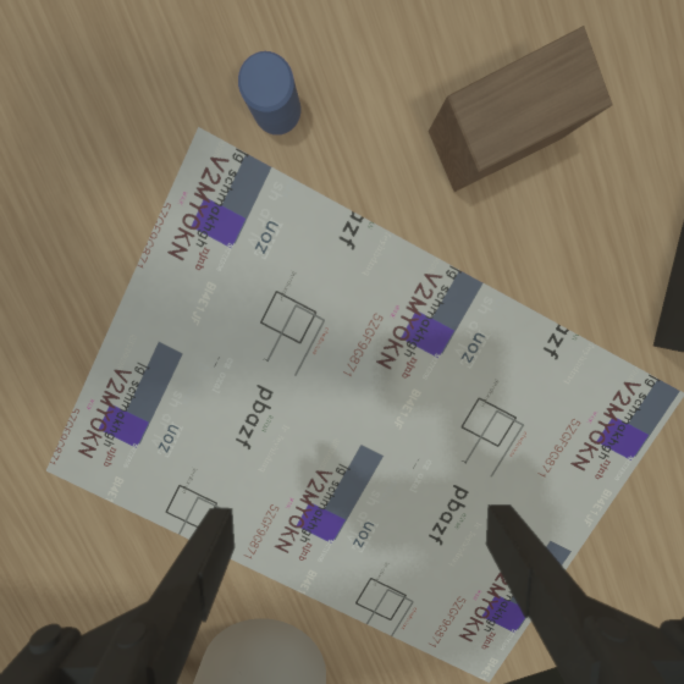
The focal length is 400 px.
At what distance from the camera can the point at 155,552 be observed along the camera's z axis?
0.24 metres

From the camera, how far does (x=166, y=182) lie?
20.6cm

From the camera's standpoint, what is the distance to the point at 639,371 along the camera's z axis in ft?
0.71

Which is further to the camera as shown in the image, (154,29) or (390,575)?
(390,575)

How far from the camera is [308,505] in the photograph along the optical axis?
0.758ft

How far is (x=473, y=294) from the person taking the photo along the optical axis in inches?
8.36

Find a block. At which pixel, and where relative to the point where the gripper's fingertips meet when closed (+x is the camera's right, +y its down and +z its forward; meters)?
(519, 109), offset (0.067, -0.148, 0.049)

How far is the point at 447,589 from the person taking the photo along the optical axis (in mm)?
238

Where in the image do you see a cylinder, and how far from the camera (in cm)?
(270, 92), 17.1 cm

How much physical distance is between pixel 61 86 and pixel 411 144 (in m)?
0.18

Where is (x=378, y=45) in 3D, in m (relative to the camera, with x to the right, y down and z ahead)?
(0.018, -0.146, 0.195)

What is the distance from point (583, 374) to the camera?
218 millimetres

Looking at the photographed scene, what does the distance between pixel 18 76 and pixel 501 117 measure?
0.767ft

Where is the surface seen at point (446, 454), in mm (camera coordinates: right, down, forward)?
(59, 64, 226)

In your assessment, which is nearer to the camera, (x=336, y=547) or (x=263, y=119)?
(x=263, y=119)

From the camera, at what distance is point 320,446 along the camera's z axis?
0.740 feet

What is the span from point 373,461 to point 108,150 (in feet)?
0.71

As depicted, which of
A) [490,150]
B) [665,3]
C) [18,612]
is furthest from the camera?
[18,612]

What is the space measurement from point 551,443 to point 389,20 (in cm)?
23.7
